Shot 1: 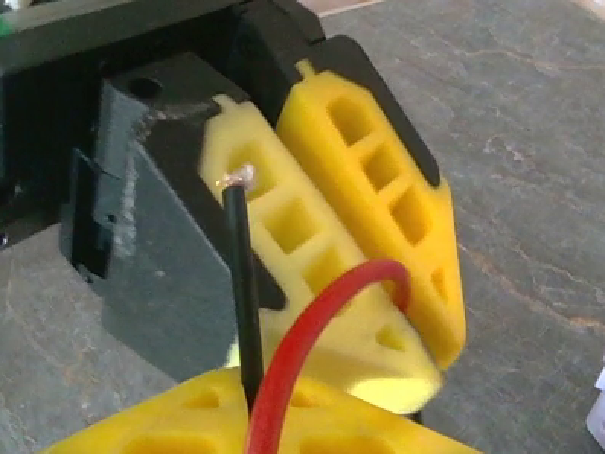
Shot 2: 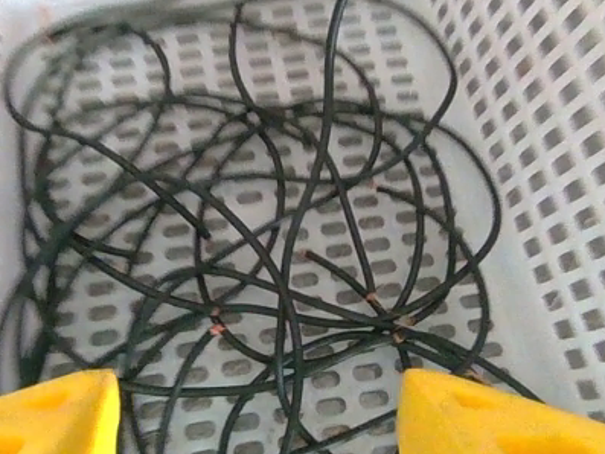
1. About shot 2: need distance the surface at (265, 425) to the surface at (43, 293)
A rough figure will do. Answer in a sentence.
It's about 9 cm.
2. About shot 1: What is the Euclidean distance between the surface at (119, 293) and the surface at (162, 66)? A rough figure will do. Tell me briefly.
Estimated: 5 cm.
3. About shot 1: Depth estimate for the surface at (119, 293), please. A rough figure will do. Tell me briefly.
Approximately 12 cm.
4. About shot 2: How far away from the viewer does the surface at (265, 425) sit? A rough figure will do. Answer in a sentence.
It's about 21 cm away.
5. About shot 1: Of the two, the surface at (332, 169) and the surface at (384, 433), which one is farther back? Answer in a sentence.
That would be the surface at (332, 169).
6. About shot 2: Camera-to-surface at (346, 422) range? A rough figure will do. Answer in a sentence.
The depth is 22 cm.
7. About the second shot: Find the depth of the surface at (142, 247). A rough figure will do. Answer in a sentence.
The surface at (142, 247) sits about 23 cm away.
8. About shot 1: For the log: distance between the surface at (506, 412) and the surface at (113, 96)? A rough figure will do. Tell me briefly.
Looks like 35 cm.
